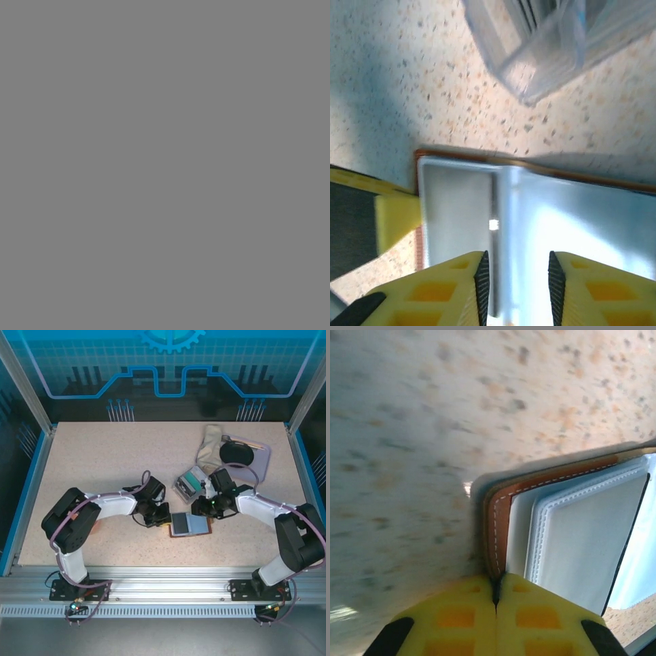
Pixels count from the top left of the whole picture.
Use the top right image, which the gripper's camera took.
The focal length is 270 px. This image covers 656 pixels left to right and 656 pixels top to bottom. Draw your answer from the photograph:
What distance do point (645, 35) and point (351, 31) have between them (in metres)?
0.20

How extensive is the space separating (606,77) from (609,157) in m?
0.03

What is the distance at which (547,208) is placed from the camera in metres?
0.13

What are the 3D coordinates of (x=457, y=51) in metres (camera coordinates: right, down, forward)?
(-0.019, -0.061, 0.148)

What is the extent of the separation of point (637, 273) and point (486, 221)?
0.08 meters

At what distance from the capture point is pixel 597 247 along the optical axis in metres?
0.12

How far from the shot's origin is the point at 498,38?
131 millimetres

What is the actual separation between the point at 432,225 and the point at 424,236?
0.040ft

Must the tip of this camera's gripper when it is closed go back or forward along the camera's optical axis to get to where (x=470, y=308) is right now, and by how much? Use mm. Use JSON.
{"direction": "back", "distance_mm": 28}

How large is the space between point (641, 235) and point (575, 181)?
3.6 cm

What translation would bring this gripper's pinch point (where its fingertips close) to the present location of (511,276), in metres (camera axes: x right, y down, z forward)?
(0.001, 0.025, 0.050)

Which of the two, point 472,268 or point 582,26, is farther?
point 582,26

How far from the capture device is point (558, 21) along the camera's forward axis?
0.11 meters

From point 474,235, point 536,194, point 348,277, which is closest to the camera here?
point 536,194

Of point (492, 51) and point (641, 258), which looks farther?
point (492, 51)

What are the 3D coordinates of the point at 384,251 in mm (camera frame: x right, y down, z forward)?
(-61, 50, 154)

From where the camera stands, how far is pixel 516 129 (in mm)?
135

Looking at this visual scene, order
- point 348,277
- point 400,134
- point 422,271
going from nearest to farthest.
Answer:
point 422,271 → point 400,134 → point 348,277

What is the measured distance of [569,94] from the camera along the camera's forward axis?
11.5 centimetres

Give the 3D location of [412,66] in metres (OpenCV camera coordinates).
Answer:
(-0.051, -0.061, 0.171)

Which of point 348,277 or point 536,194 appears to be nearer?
point 536,194

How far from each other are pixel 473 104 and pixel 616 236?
98 millimetres

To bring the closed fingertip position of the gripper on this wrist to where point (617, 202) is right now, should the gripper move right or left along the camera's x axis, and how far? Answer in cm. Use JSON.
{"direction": "right", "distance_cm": 4.5}

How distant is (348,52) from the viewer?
0.691 ft

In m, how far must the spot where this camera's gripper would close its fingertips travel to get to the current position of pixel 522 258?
0.05

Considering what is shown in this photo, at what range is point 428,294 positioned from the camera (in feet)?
0.24

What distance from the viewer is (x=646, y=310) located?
0.176 feet
